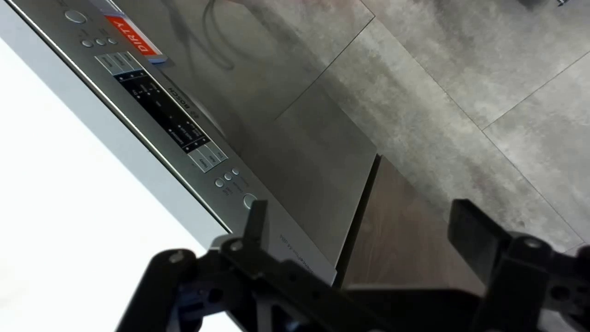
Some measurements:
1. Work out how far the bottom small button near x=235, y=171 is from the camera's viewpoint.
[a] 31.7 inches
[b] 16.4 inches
[b]
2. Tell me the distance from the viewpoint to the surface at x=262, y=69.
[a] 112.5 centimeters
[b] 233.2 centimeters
[a]
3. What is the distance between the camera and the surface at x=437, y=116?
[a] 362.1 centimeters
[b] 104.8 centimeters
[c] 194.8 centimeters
[b]
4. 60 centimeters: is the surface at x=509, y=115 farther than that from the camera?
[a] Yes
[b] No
[a]
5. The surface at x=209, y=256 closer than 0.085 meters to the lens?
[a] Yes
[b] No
[b]
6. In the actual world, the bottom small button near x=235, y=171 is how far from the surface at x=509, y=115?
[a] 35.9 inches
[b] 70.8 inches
[a]
